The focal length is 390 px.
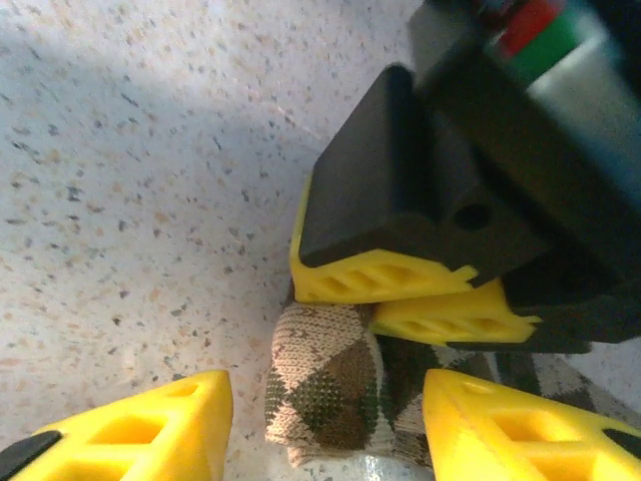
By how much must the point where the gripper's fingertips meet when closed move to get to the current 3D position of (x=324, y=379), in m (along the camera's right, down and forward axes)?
(-0.001, 0.002, 0.013)

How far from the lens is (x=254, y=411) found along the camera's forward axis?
0.12 m

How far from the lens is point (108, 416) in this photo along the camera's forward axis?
0.07 meters

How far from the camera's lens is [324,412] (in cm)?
10.3

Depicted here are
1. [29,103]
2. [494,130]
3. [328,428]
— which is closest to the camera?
[494,130]

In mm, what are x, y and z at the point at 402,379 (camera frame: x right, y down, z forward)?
(27, 45, 131)

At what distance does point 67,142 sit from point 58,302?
0.178 ft

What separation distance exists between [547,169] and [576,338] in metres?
0.05

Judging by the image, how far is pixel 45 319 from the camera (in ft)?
0.36

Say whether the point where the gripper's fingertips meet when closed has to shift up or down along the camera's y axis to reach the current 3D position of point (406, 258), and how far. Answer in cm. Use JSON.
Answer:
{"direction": "up", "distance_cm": 3.2}

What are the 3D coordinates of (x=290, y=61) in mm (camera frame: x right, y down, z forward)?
(-15, -87, 185)

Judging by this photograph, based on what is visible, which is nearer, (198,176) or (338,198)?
(338,198)

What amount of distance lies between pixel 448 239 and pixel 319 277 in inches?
1.43

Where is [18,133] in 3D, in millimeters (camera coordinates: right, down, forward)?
(-97, -36, 125)

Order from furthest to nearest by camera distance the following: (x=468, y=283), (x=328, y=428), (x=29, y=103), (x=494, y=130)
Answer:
1. (x=29, y=103)
2. (x=328, y=428)
3. (x=468, y=283)
4. (x=494, y=130)

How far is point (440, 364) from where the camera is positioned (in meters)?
0.13

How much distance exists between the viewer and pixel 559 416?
0.07m

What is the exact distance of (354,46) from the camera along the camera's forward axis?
0.21 metres

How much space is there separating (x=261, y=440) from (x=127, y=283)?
0.213 ft

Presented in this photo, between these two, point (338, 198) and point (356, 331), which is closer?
point (338, 198)

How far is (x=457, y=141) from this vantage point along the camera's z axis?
0.07m

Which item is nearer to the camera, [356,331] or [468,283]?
[468,283]

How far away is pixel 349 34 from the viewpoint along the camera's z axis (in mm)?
209

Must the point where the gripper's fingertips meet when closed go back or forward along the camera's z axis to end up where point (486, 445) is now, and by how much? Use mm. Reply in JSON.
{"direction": "back", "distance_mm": 33}

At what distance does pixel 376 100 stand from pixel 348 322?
0.197 feet

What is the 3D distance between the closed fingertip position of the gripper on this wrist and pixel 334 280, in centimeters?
2.6

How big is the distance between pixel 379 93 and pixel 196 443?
8.5 centimetres
